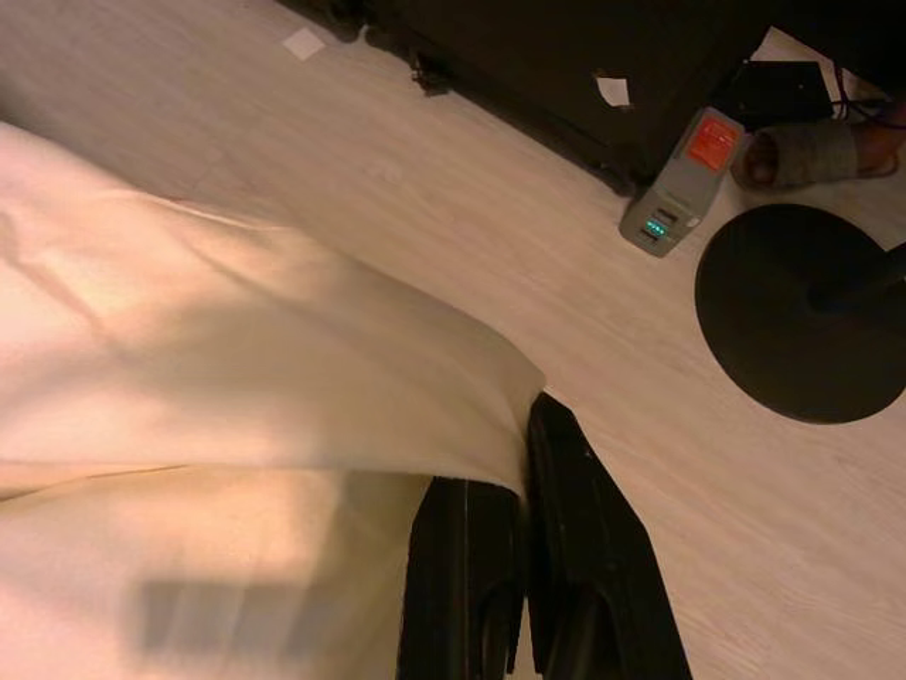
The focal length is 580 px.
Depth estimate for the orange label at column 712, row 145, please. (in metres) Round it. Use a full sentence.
The distance between the lens and the orange label at column 712, row 145 is 0.71 m.

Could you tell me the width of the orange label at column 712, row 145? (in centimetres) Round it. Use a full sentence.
The width of the orange label at column 712, row 145 is 5 cm.

